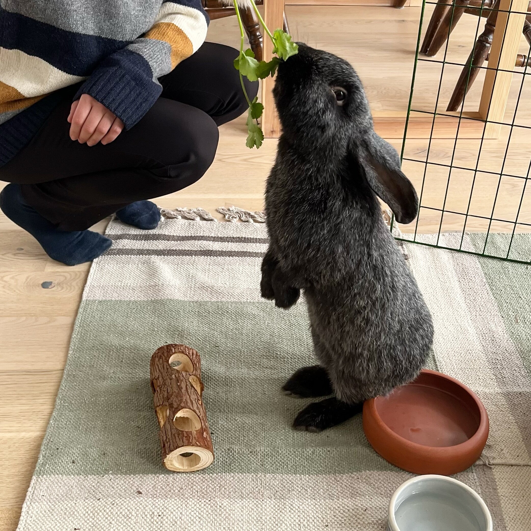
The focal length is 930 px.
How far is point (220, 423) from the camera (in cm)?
138.8
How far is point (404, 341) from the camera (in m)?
1.306
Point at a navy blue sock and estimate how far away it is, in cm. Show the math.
Pixel: (140, 214)
Opposite edges: (116, 213), (160, 216)
Size in the image = sqrt((160 - 116)^2 + (216 - 213)^2) = 44 px
True size: about 8.3 cm
Distance from the camera = focal length * true size / size in the image = 930 * 8.3 / 44 = 175.4 cm
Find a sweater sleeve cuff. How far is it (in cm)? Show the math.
Pixel: (121, 92)
Opposite edges: (85, 81), (154, 102)
Size in the image = sqrt((154 - 85)^2 + (102 - 81)^2) = 72 px
True size: about 10.4 cm
Distance from the camera = focal length * true size / size in the image = 930 * 10.4 / 72 = 134.3 cm
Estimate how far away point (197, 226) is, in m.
1.782
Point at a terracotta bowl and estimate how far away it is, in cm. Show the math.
Pixel: (428, 426)
Opposite edges: (363, 422), (487, 428)
Size in the image = sqrt((487 - 363)^2 + (428 - 422)^2) = 124 px
True size: about 18.0 cm
Distance from the camera = focal length * true size / size in the image = 930 * 18.0 / 124 = 135.0 cm
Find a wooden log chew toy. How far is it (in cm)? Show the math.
Pixel: (180, 408)
Opposite edges: (171, 344), (190, 471)
Size in the image = sqrt((190 - 171)^2 + (471 - 344)^2) = 128 px
True size: about 18.3 cm
Distance from the camera = focal length * true size / size in the image = 930 * 18.3 / 128 = 133.0 cm
